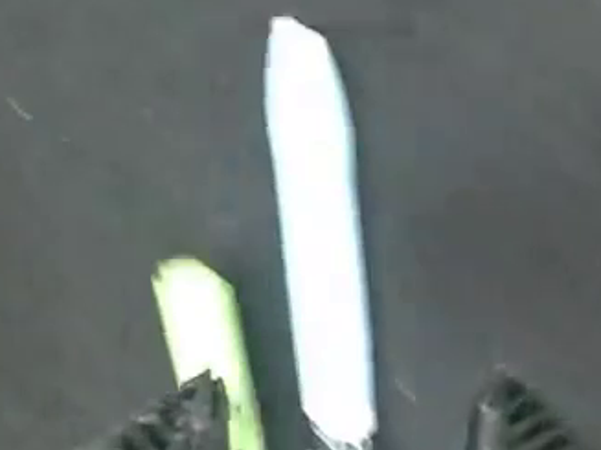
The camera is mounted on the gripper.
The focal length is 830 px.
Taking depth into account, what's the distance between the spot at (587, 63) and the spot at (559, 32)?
about 0.3 inches

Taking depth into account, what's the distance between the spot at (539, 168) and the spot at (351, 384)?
about 2.2 inches

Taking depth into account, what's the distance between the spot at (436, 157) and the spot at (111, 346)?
about 2.9 inches

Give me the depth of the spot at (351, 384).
about 6.5 inches

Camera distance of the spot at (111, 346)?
about 6.6 inches

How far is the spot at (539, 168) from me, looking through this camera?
about 6.3 inches

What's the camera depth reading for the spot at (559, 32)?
about 6.1 inches

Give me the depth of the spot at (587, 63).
about 6.2 inches

